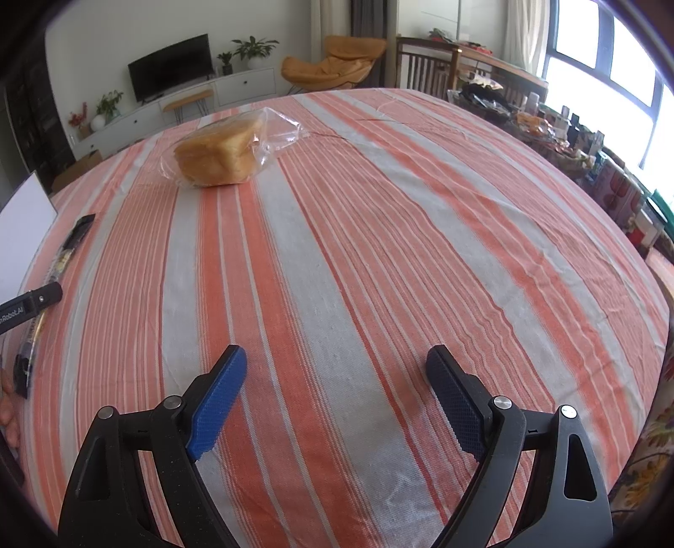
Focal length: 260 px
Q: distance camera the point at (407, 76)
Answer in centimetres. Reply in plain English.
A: The point at (407, 76) sits 160.7 cm from the camera.
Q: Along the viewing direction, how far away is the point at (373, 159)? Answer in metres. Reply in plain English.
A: The camera is separated from the point at (373, 159) by 0.234 m.
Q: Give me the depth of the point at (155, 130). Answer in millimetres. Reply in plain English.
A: The point at (155, 130) sits 1812 mm from the camera.
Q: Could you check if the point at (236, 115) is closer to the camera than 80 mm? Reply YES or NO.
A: NO
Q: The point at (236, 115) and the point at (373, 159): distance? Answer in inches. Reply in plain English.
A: The distance separating the point at (236, 115) and the point at (373, 159) is roughly 5.6 in.
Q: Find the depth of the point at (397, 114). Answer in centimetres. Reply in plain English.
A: Seen from the camera, the point at (397, 114) lies at a depth of 33.8 cm.
